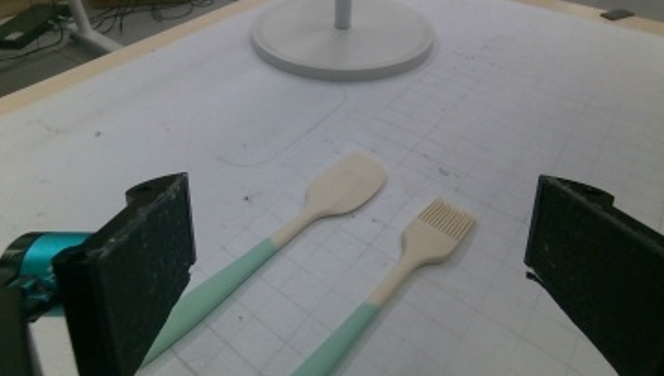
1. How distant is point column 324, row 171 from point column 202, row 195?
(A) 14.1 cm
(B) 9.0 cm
B
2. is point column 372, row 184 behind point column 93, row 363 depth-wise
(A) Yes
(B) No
A
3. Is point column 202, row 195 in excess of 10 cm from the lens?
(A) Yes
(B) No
A
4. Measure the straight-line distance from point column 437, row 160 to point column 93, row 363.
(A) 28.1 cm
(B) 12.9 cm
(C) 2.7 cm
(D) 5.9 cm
A
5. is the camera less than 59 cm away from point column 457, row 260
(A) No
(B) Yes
B
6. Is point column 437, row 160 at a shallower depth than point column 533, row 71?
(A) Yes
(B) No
A
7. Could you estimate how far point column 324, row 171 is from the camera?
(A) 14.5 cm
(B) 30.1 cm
B
